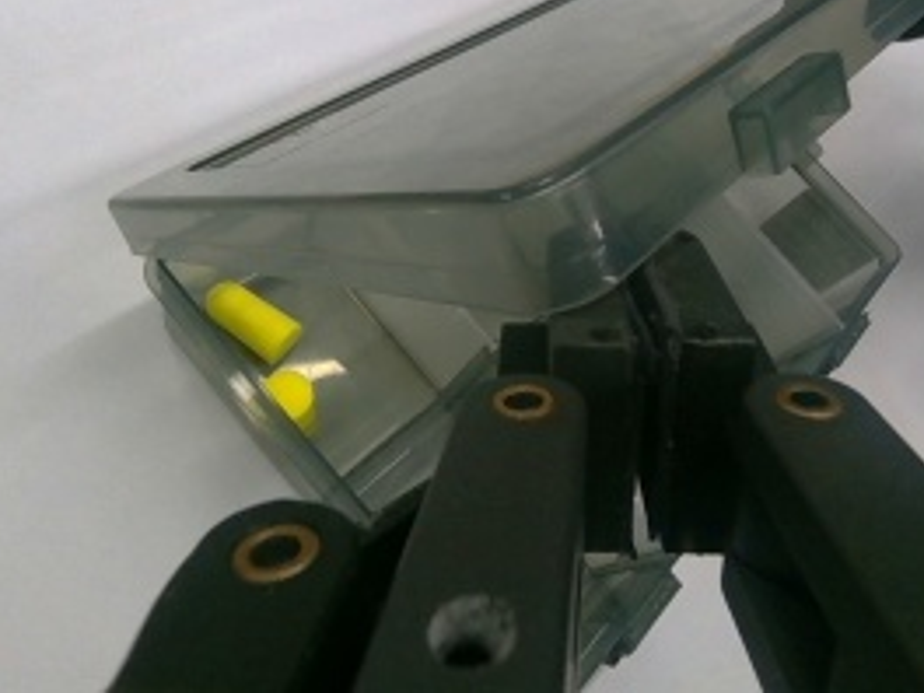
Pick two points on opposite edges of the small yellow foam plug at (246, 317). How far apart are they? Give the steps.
Physical size ≈ 2.6 cm
Edge pixels: (208, 292), (289, 346)
Apparent size = √((289 - 208)² + (346 - 292)²) = 97 px
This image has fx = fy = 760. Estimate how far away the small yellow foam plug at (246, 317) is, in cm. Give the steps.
Distance from the camera = focal length · physical size / apparent size = 760 · 2.6 / 97 = 20.4 cm
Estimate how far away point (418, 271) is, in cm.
9.9
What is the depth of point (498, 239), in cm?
8.7
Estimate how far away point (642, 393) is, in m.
0.084
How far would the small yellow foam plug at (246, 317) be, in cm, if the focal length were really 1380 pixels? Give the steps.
Distance from the camera = focal length · physical size / apparent size = 1380 · 2.6 / 97 = 37.0 cm
